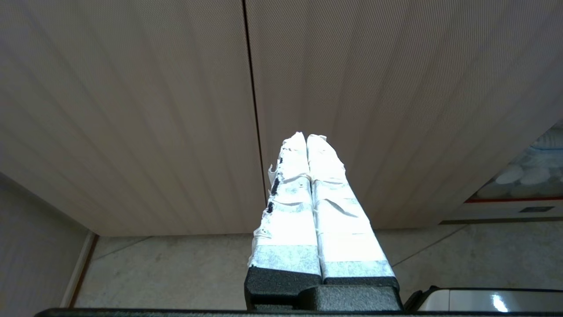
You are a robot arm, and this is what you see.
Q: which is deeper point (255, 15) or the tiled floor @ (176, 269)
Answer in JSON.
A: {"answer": "tiled floor @ (176, 269)"}
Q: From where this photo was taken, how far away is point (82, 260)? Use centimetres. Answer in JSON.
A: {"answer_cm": 69.0}
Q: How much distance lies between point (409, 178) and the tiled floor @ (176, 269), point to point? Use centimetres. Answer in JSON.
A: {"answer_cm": 57.4}
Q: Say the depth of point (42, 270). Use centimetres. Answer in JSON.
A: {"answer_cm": 58.5}
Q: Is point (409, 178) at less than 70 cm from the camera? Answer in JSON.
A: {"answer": true}
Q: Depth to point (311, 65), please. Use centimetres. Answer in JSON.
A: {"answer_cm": 29.6}
